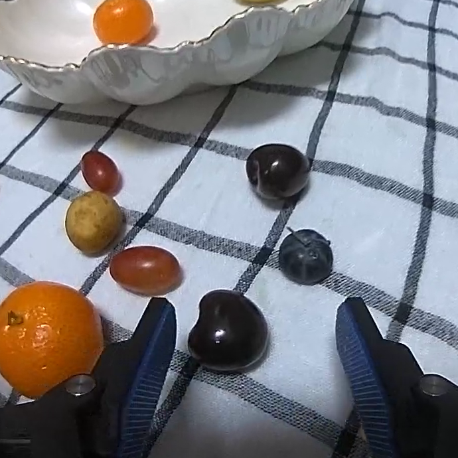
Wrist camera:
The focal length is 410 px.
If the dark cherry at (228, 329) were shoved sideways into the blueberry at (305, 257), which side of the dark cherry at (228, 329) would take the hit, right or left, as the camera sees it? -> Right
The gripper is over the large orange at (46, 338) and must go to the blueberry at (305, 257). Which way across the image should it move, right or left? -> Right
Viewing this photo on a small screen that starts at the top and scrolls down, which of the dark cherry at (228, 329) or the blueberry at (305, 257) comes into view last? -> The dark cherry
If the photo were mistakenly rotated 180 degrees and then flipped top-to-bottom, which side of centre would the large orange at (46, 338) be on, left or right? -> Right
